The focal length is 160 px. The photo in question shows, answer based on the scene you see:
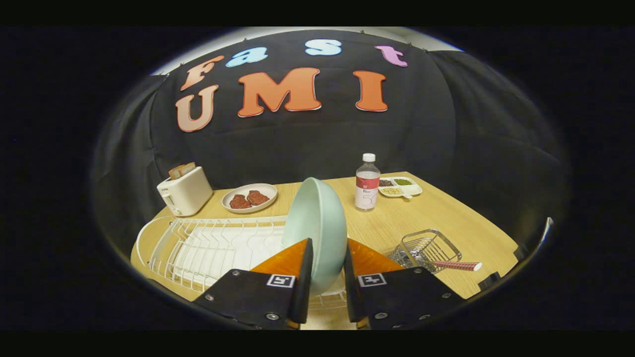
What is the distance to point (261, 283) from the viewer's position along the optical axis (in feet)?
0.211

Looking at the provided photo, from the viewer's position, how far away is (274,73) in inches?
18.69

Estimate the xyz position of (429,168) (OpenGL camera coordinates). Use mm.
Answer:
(576, 103, -716)

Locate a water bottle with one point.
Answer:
(367, 183)

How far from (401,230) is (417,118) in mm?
605

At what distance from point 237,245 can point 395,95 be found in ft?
2.687

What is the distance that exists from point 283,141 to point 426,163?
0.705 m

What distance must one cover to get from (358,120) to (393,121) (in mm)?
161

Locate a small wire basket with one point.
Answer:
[426,247]

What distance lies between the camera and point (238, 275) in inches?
2.68

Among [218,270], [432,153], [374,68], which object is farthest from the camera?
[432,153]

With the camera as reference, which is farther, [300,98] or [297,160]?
[297,160]

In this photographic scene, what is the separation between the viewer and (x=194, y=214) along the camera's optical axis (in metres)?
0.431

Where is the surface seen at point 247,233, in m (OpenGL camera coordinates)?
(-0.171, -0.130, -0.341)

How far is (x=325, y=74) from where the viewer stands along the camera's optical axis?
49.3 centimetres

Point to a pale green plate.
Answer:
(317,223)

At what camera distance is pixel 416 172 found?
724 mm

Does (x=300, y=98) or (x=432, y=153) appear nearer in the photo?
(x=300, y=98)

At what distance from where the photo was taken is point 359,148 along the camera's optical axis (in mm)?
654

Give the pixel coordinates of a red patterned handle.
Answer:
[459, 266]

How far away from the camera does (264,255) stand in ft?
0.914

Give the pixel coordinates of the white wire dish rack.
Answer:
(208, 247)

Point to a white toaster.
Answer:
[184, 191]
